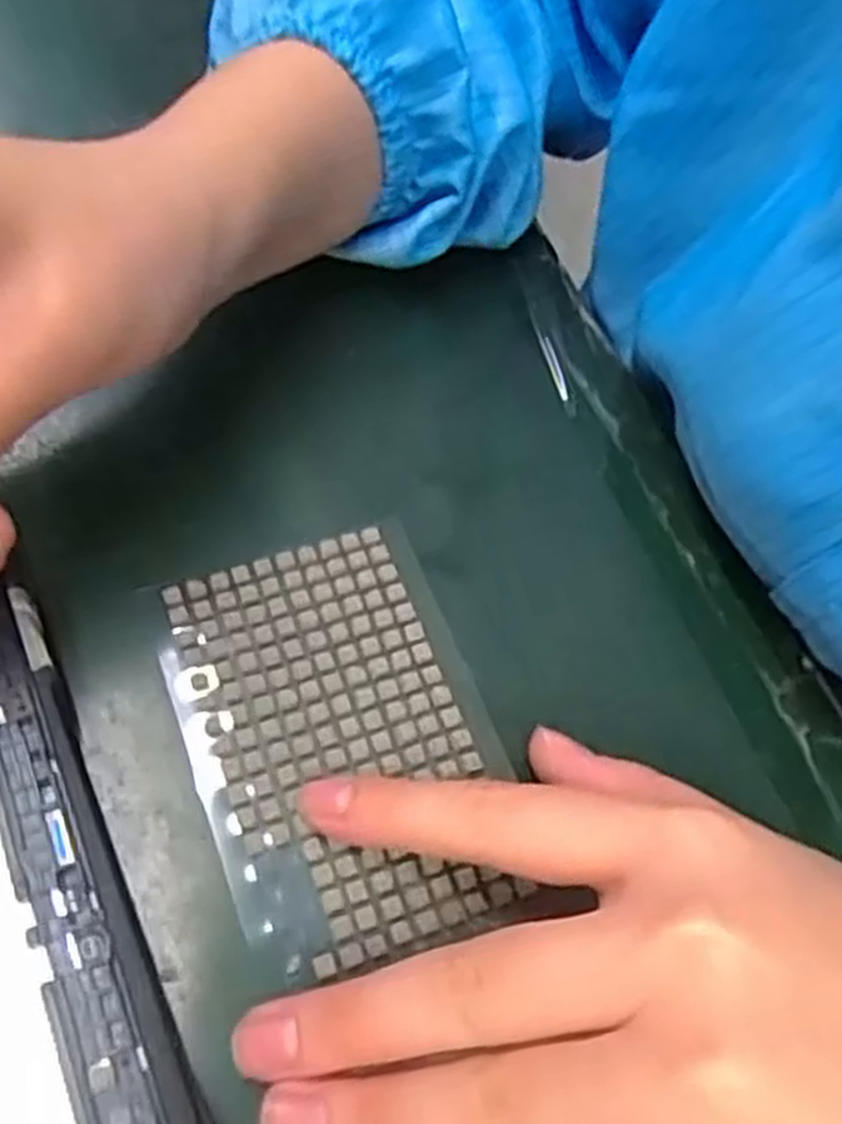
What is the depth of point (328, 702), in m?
0.227
